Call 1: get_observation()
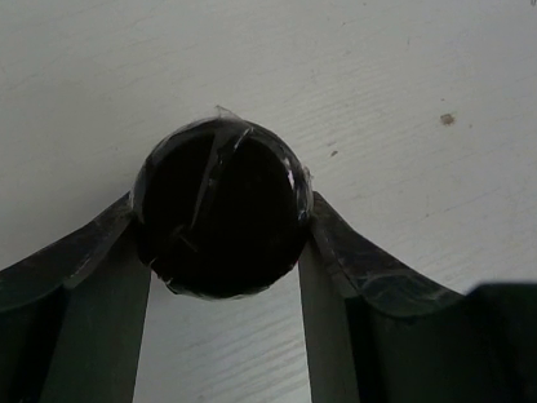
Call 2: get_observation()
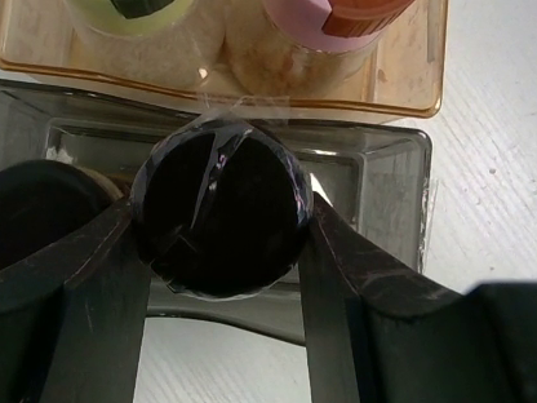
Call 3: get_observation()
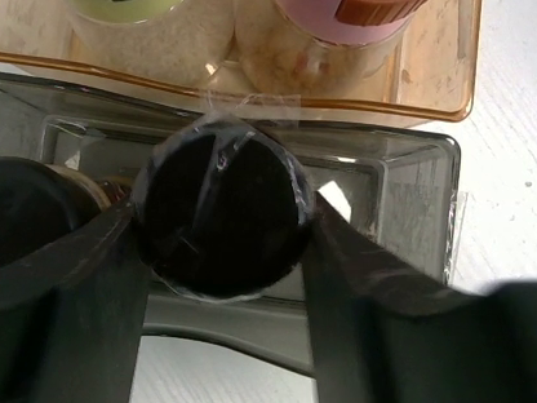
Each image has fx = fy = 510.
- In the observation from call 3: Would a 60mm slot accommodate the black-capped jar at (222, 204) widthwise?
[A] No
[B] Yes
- B
